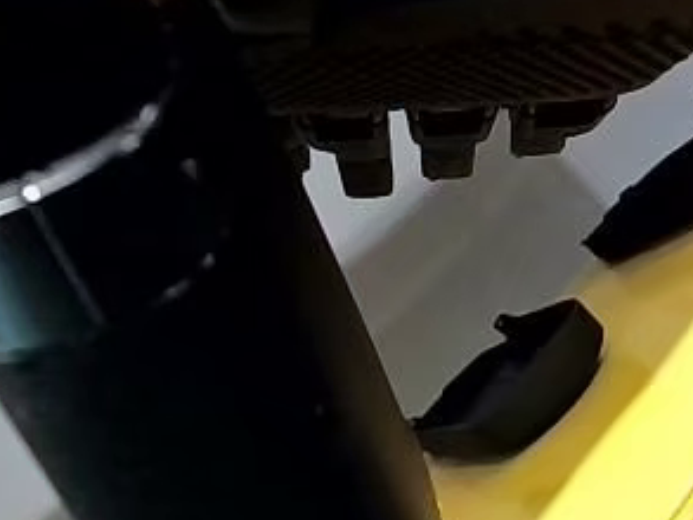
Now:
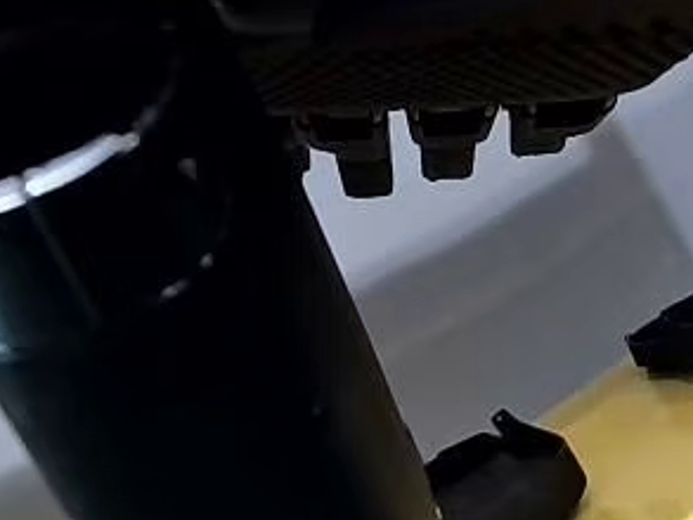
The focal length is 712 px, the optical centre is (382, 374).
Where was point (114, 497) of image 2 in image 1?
on the gripper
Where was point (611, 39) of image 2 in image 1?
on the gripper
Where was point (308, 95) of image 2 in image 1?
on the gripper
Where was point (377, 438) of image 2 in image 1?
on the gripper
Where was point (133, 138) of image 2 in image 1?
on the gripper
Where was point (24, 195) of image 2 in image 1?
on the gripper
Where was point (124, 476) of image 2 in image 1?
on the gripper
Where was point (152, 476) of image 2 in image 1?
on the gripper
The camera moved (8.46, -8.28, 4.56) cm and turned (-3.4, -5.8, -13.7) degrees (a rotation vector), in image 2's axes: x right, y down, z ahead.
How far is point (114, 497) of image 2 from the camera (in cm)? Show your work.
Same point in image 1: it moves with the camera, so can't triangulate
Depth by eye ≈ 6.3 cm
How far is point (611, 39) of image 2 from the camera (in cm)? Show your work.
Same point in image 1: it moves with the camera, so can't triangulate
Depth by eye ≈ 6.4 cm
